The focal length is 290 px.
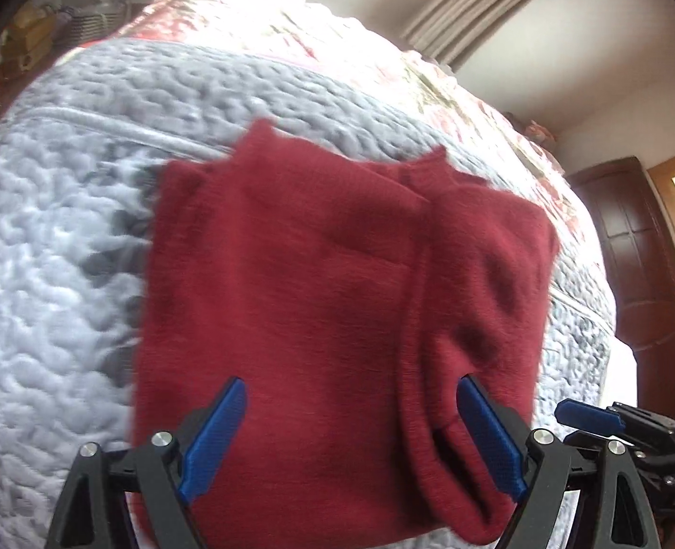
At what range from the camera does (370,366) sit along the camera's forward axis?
17.5cm

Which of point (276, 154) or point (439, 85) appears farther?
point (439, 85)

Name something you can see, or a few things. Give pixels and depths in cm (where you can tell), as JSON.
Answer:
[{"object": "red knit garment", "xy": [333, 307], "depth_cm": 18.0}, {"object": "bed", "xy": [58, 240]}]

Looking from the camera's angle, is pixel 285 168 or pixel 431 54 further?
pixel 431 54

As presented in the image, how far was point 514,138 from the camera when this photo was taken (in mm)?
954

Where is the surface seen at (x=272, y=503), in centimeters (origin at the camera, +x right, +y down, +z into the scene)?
(-3.9, 12.5, 12.2)

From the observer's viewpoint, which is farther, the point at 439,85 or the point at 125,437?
the point at 439,85

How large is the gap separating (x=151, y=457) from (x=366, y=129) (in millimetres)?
270

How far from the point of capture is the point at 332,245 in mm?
189

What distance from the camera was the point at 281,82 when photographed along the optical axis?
22.6 centimetres

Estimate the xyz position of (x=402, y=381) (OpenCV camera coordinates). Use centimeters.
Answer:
(4.1, 6.7, 17.1)

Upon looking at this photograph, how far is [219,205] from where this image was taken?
0.481 ft

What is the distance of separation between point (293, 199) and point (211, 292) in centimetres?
8.3

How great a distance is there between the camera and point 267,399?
0.480 ft

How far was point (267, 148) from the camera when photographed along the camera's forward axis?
0.572 ft

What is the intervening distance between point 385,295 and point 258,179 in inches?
4.42

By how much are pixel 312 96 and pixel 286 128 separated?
53 mm

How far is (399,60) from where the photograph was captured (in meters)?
0.790
